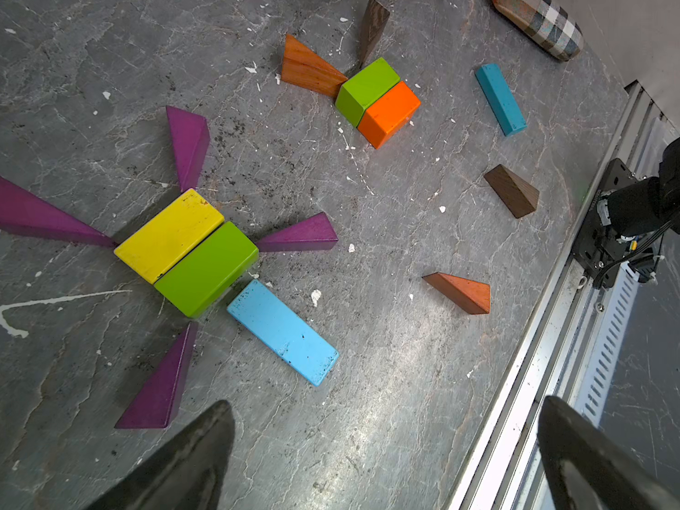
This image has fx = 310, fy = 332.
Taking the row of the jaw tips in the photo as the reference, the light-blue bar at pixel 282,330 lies above it.
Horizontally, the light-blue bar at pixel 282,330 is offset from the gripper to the left.
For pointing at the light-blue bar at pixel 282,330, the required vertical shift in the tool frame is down.
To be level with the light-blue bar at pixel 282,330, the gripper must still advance 116 mm.
